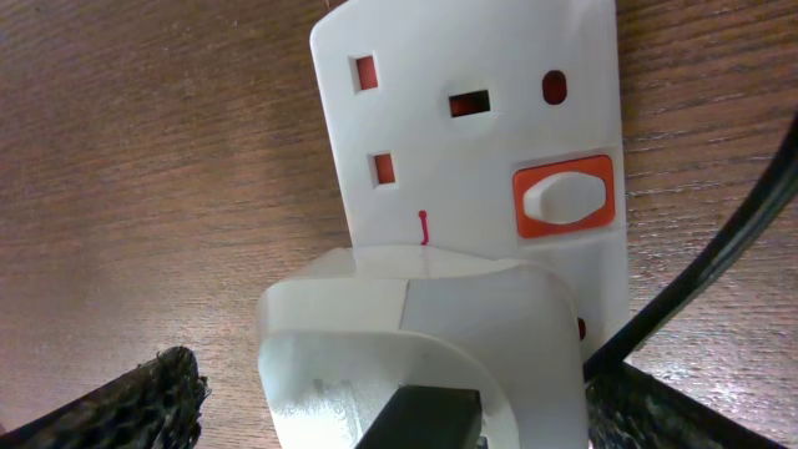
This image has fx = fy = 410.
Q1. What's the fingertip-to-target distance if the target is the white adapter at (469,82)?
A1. approx 6.7 cm

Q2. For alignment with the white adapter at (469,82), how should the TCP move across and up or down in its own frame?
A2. right: 1.6 cm; up: 6.3 cm

